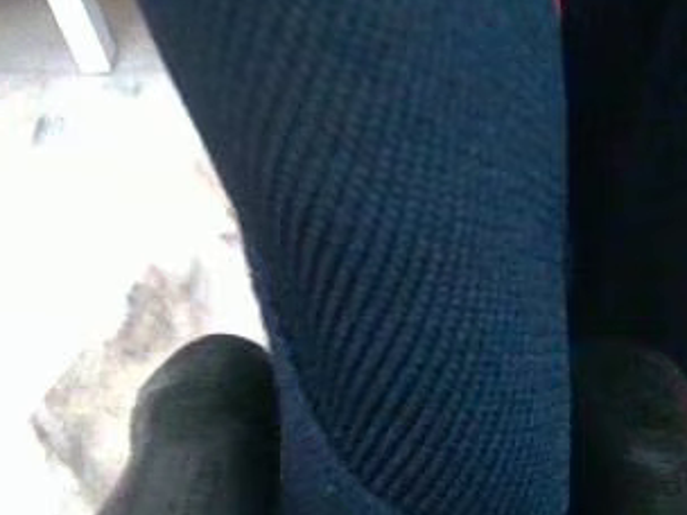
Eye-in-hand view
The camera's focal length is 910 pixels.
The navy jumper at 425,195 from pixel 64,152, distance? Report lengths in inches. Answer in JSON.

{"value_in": 38.5}

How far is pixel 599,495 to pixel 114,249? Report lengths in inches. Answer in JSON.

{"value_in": 34.4}

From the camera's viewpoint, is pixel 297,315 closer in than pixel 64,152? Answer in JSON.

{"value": true}

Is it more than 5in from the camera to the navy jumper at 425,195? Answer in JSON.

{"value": false}

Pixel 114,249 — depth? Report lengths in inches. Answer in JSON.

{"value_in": 35.7}

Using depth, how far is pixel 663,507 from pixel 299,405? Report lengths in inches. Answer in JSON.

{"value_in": 1.1}

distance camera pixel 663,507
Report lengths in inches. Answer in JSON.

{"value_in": 2.5}

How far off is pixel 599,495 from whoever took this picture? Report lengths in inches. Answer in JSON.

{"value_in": 2.7}

